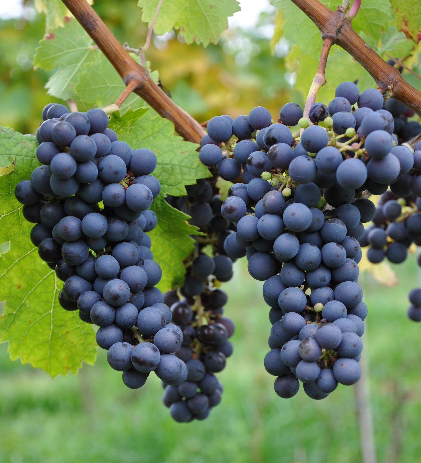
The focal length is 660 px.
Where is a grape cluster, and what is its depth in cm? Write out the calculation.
Location: (315, 223)
Opposite edges: (311, 397), (320, 102)
Size in pixels = sqrt((320 - 311)^2 + (397 - 102)^2) = 295 px
True size: about 14.6 cm
Distance from the camera = focal length * true size / size in pixels = 660 * 14.6 / 295 = 32.7 cm
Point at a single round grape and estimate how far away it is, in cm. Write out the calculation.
Location: (351, 173)
Opposite edges: (341, 187), (361, 161)
Size in pixels = sqrt((361 - 341)^2 + (187 - 161)^2) = 33 px
True size: about 1.5 cm
Distance from the camera = focal length * true size / size in pixels = 660 * 1.5 / 33 = 30.0 cm
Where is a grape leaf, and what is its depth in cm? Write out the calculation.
Location: (164, 148)
Opposite edges: (116, 112), (194, 180)
Size in pixels = sqrt((194 - 116)^2 + (180 - 112)^2) = 103 px
True size: about 6.1 cm
Distance from the camera = focal length * true size / size in pixels = 660 * 6.1 / 103 = 39.1 cm
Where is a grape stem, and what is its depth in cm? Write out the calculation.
Location: (318, 77)
Opposite edges: (301, 132), (330, 37)
Size in pixels = sqrt((330 - 301)^2 + (132 - 37)^2) = 99 px
True size: about 5.3 cm
Distance from the camera = focal length * true size / size in pixels = 660 * 5.3 / 99 = 35.3 cm
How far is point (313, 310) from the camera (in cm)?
32.6
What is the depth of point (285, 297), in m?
0.321
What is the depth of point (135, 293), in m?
0.341
